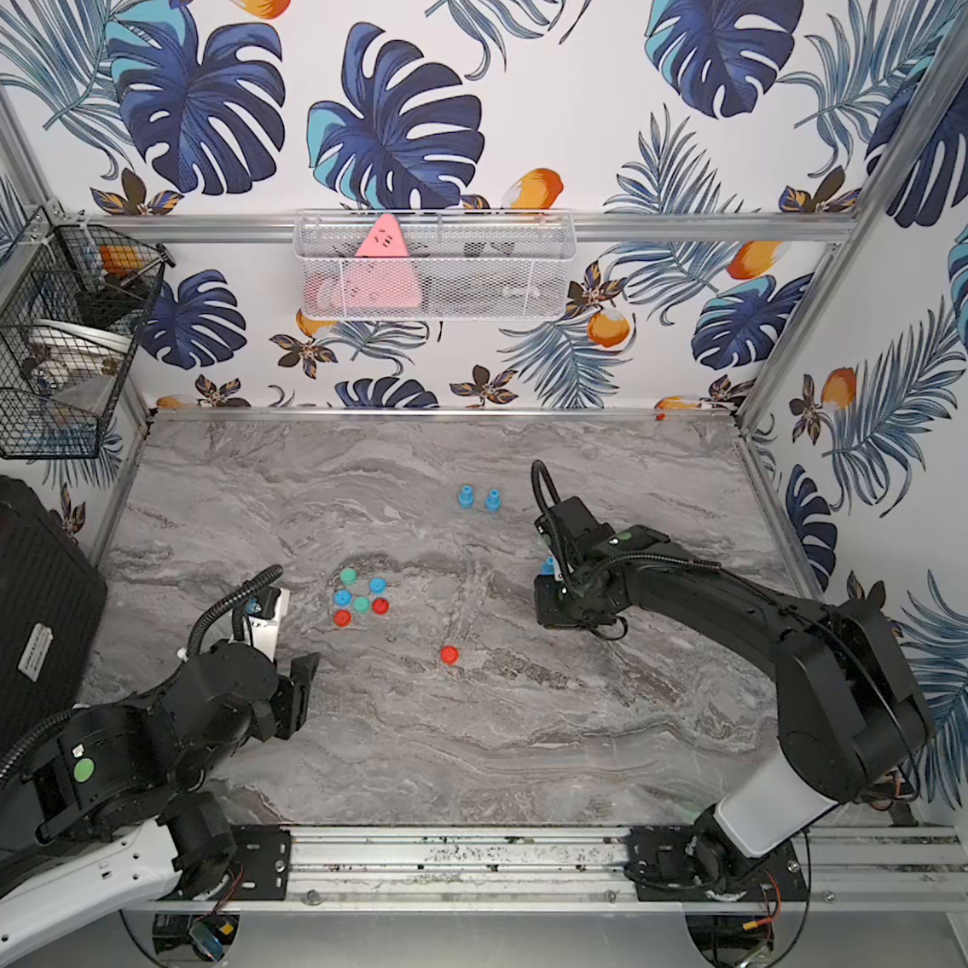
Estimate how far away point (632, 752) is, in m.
0.854
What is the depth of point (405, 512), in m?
1.096
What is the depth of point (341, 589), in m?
1.000
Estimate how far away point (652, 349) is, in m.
1.161
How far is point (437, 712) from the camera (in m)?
0.881
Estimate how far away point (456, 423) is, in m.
1.235
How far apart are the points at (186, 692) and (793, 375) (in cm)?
113.5
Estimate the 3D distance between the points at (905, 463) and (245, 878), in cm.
100.3
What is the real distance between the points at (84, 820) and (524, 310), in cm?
79.4
